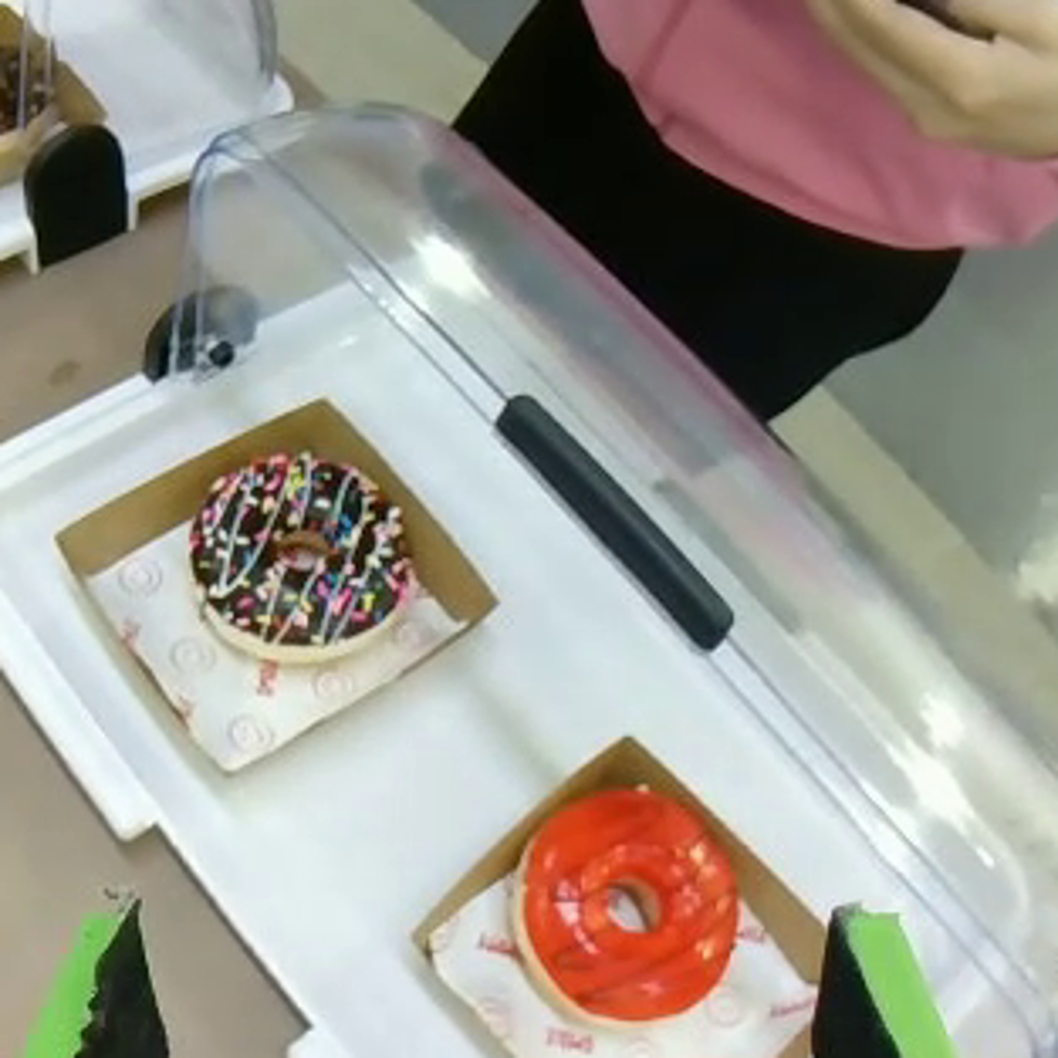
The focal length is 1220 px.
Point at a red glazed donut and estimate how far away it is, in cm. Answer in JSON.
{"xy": [620, 843], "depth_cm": 46.7}
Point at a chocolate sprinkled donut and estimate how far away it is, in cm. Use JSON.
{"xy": [299, 542], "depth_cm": 51.2}
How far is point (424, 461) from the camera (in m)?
0.578
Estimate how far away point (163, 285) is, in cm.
60.2
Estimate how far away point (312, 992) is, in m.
0.449
